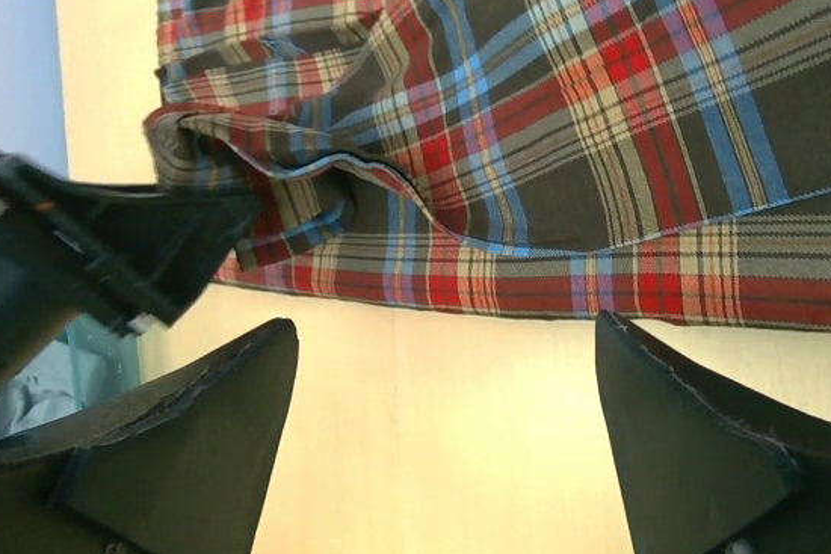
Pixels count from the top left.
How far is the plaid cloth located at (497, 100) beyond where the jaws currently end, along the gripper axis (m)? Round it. about 0.16 metres
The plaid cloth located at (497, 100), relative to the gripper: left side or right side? right
